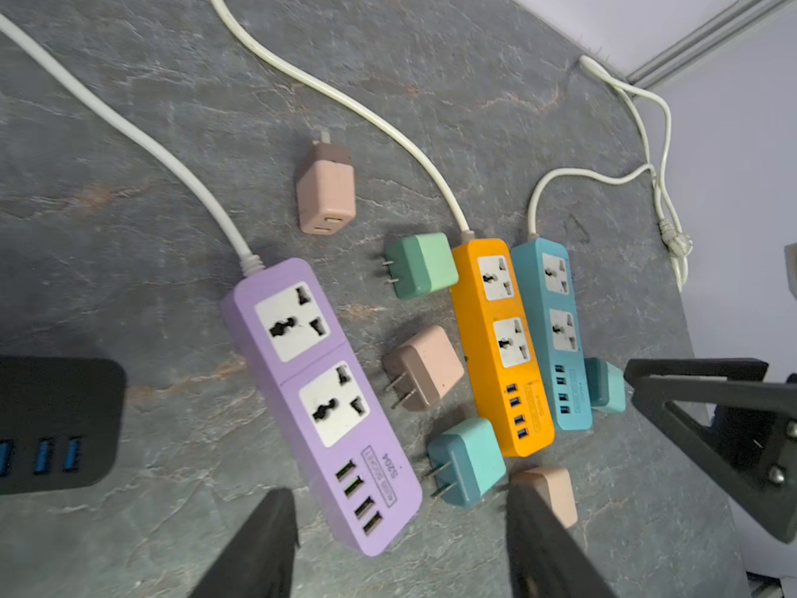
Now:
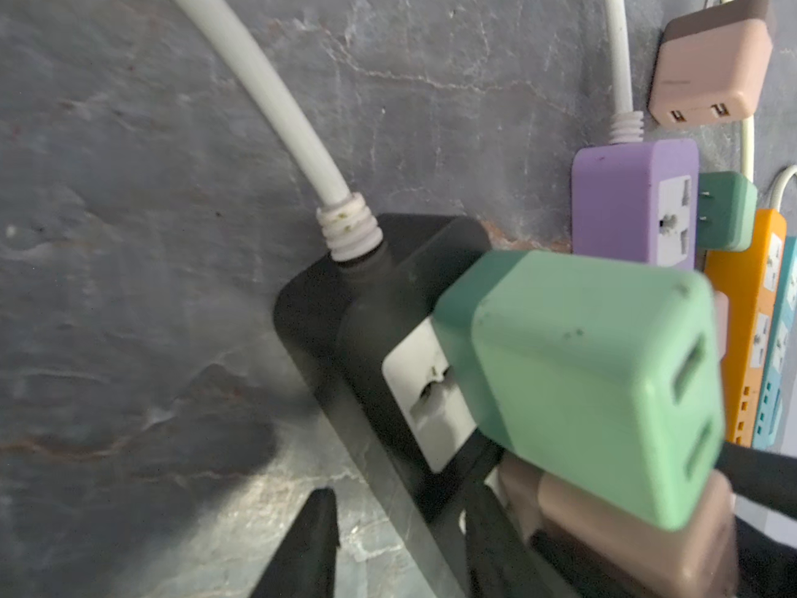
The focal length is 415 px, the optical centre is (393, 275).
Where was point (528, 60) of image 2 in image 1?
[140, 269]
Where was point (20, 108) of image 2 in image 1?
out of view
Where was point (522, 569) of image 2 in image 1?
on the gripper
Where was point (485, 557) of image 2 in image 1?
on the gripper
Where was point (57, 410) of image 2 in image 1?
out of view
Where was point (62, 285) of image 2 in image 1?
out of view
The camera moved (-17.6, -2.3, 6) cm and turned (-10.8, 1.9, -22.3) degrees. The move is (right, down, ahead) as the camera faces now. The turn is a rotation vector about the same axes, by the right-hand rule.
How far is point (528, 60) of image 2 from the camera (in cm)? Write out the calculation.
Match in image 1: (140, 269)
Lens distortion: small, but non-square pixels can throw off triangulation
Estimated depth ≈ 15.3 cm
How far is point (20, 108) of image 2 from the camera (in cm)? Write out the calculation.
Match in image 1: out of view, so can't triangulate
Estimated depth ≈ 7.2 cm
